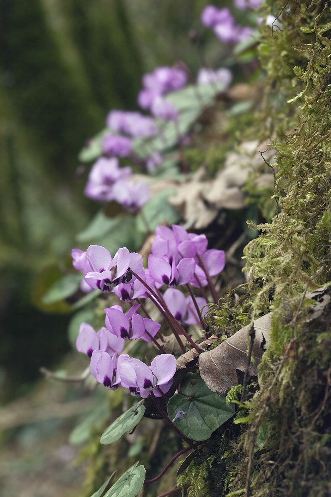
Question: Work out how long the cyclamen flower at pixel <147, 374> is. I need it in centimeters.
Answer: 2.3 centimeters

Question: Can you tell how far the dried brown leaf at pixel <233, 356> is from the camera (centimeters)?
Answer: 25.0 centimeters

Question: Edge to edge, how wide is the green leaf at pixel <198, 408> (centimeters)?
Answer: 2.5 centimeters

Question: Find the depth of the green leaf at pixel <198, 408>. I need it in centimeters.
Answer: 25.5 centimeters

